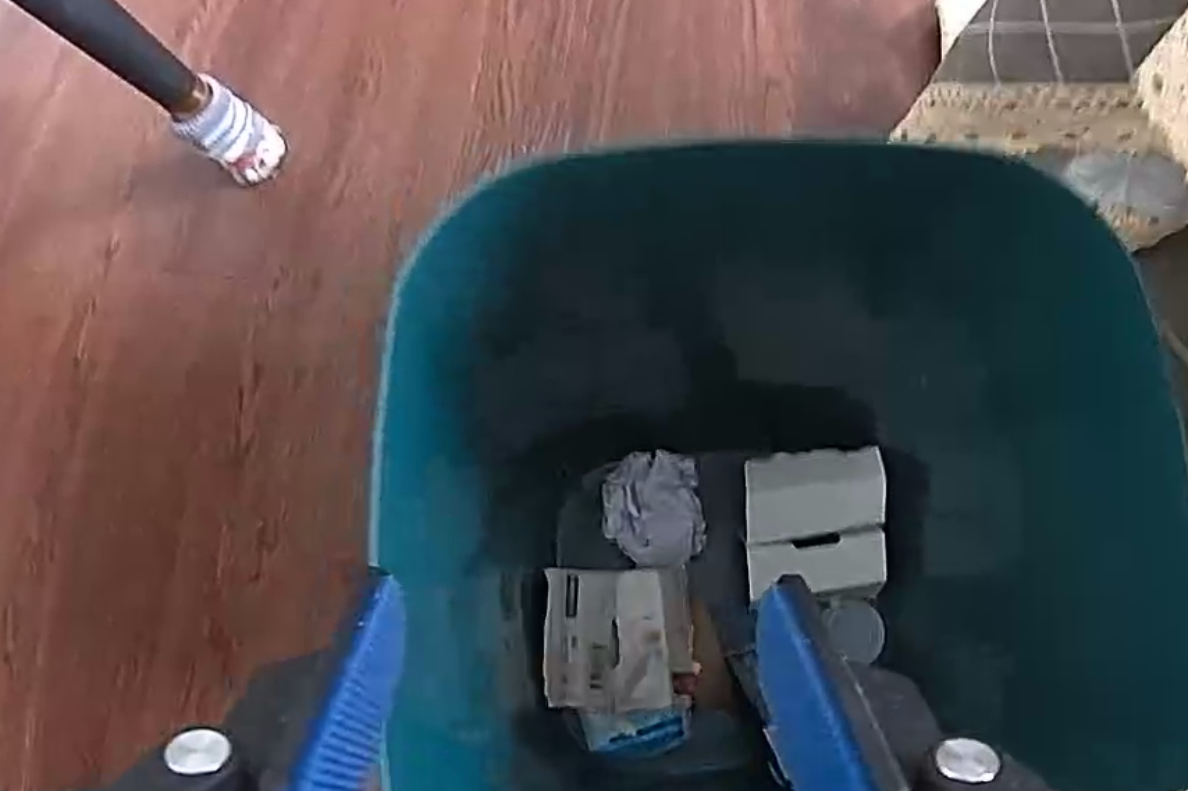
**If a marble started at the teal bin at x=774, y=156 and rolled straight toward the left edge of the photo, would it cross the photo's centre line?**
yes

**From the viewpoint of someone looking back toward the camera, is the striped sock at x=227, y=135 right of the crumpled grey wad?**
yes

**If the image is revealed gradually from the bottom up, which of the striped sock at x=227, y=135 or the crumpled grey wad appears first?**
the crumpled grey wad

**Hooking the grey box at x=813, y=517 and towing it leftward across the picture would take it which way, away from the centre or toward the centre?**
toward the centre

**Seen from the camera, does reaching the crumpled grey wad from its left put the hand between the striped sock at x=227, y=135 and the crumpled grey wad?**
yes

